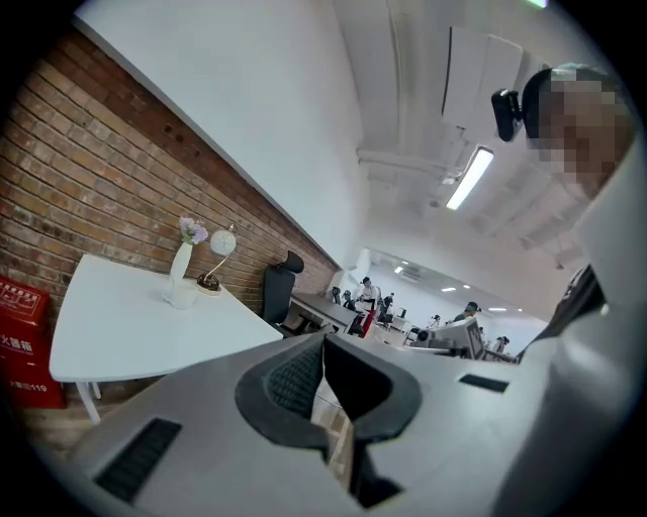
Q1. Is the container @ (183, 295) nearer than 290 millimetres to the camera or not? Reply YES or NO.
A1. NO.

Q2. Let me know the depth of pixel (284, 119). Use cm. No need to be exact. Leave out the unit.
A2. 74

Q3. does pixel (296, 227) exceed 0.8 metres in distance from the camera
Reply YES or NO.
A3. YES.

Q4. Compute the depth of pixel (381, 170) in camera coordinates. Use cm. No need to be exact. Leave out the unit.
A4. 231

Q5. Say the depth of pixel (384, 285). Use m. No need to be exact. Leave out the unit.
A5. 5.98

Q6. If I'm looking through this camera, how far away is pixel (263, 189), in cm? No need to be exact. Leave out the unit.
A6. 86

